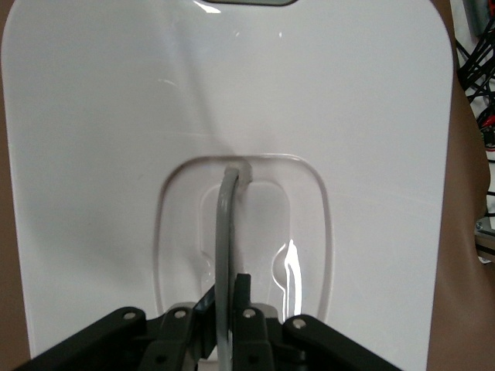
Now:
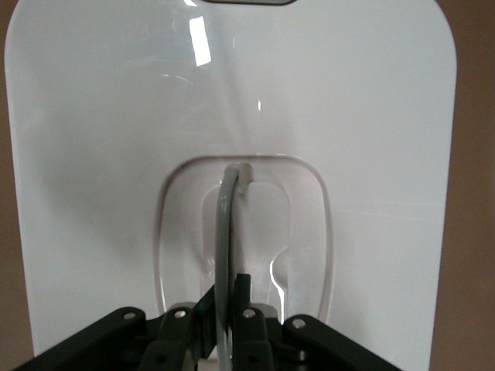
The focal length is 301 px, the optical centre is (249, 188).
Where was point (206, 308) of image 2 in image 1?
on the gripper
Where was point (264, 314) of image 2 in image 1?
on the gripper
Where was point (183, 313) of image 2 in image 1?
on the gripper
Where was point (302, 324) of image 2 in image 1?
on the gripper
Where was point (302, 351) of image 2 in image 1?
on the gripper
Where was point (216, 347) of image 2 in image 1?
on the gripper
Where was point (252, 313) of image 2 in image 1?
on the gripper
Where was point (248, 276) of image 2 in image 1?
on the gripper
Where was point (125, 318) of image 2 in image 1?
on the gripper
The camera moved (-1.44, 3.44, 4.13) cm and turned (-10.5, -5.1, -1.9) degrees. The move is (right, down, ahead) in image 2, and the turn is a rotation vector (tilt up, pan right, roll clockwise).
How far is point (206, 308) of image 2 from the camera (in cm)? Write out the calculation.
In image 1: it moves with the camera, so can't triangulate
Estimated depth ≈ 12.5 cm
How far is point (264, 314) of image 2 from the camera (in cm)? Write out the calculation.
In image 1: it moves with the camera, so can't triangulate
Estimated depth ≈ 11.5 cm
